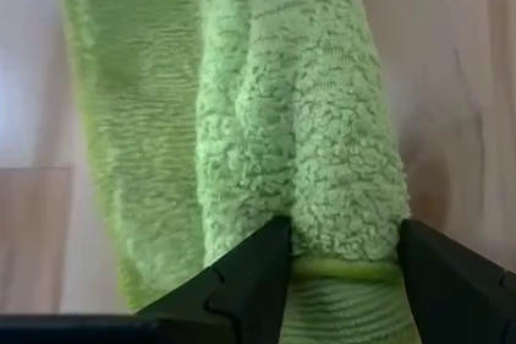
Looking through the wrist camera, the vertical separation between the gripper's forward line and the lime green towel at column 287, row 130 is 0.030 meters up.
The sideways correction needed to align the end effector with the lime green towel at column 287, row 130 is 0.017 meters left.
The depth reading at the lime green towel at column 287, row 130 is 0.101 meters.
